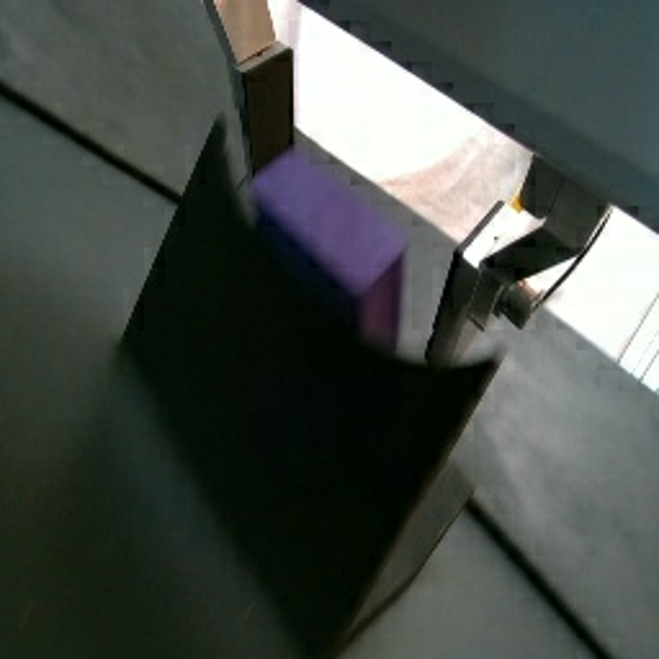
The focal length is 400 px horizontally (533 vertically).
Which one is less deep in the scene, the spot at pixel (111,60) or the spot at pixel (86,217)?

The spot at pixel (86,217)

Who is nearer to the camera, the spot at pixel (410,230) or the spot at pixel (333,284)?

The spot at pixel (333,284)

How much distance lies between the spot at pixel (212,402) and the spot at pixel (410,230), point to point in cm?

About 38.9 cm

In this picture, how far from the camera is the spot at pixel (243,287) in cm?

About 13.2 cm

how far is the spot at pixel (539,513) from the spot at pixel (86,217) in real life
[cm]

About 33.7 cm

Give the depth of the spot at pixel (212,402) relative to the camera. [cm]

About 13.3 cm

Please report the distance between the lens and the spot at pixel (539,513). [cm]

About 29.2 cm

